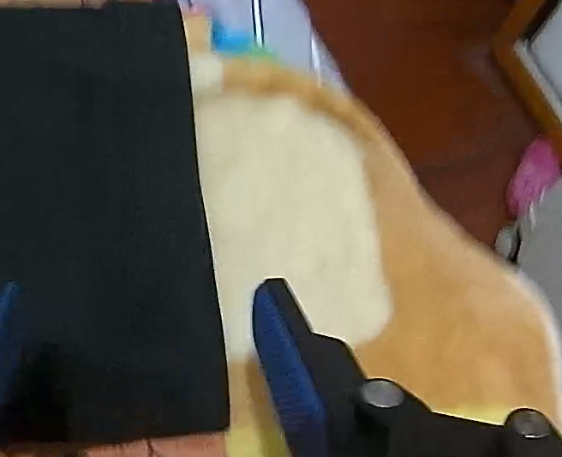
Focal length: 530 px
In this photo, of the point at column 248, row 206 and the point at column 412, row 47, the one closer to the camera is the point at column 248, row 206.
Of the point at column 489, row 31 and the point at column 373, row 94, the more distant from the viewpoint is the point at column 489, row 31.
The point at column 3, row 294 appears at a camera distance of 3.9 inches.
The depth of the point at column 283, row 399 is 3.9 inches.
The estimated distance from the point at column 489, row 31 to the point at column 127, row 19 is 50.8 inches.
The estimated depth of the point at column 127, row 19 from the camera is 7.9 inches.
